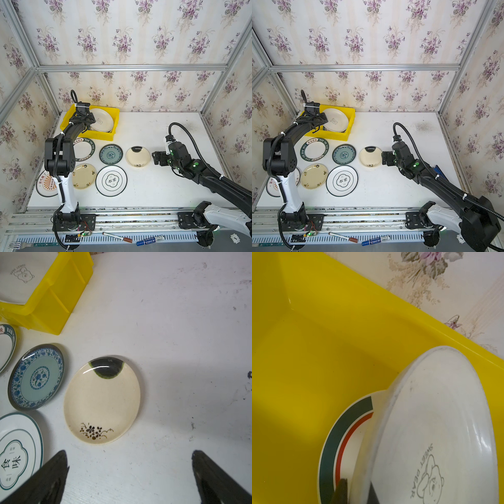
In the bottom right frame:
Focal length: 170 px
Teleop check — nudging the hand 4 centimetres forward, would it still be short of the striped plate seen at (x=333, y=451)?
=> Yep
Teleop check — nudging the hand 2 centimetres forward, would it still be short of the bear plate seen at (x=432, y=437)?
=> Yep
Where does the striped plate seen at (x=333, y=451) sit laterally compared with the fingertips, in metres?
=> 0.022 metres left
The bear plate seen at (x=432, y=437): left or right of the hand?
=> Right
